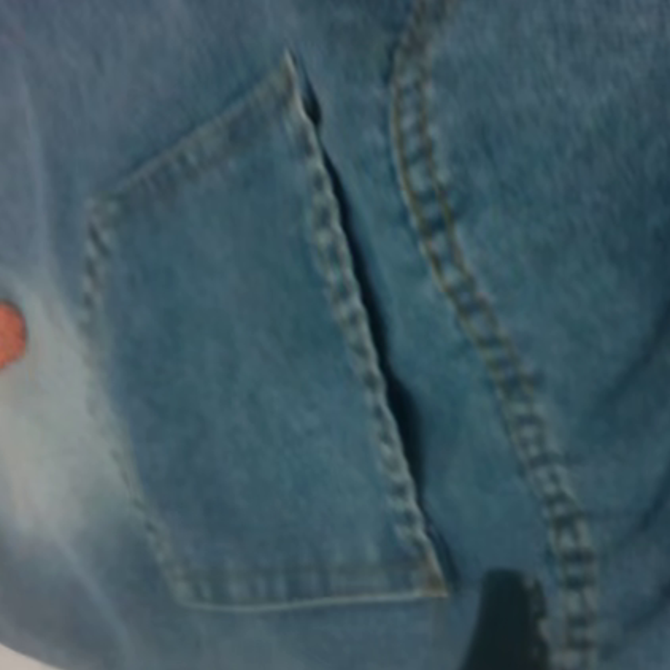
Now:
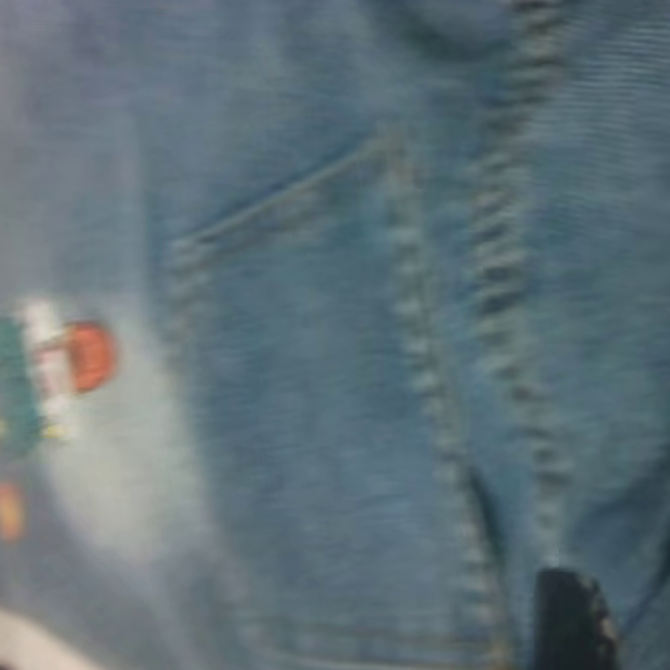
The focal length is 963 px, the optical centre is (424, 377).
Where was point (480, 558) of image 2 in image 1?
[406, 478]
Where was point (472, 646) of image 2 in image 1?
[404, 566]
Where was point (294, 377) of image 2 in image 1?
[211, 324]
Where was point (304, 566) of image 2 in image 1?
[232, 514]
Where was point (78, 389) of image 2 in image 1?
out of view
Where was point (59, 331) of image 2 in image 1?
out of view
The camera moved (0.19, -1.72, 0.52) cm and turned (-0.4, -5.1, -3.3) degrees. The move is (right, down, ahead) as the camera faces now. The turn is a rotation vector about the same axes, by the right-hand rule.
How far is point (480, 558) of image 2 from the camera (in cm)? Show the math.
In image 1: (406, 478)
Lens distortion: small
Without the rotation = (406, 478) rotated by (0.4, 5.1, 3.3) degrees = (486, 473)
Shift in y = 473 - 558 = -85 px
Pixels from centre = 473 - 377 = 96 px
Depth = (focal length * move down - pixels from centre * move ahead) / shift = (963 * (-1.72) - 96 * 0.52) / (-85) = (-1656.36 - 49.92) / (-85) = -1706.28 / (-85) = 20.1 cm
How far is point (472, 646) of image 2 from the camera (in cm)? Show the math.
In image 1: (404, 566)
Lens distortion: small
Without the rotation = (404, 566) rotated by (0.4, 5.1, 3.3) degrees = (479, 560)
Shift in y = 560 - 646 = -86 px
Pixels from centre = 560 - 377 = 183 px
Depth = (focal length * move down - pixels from centre * move ahead) / shift = (963 * (-1.72) - 183 * 0.52) / (-86) = (-1656.36 - 95.16) / (-86) = -1751.52 / (-86) = 20.4 cm
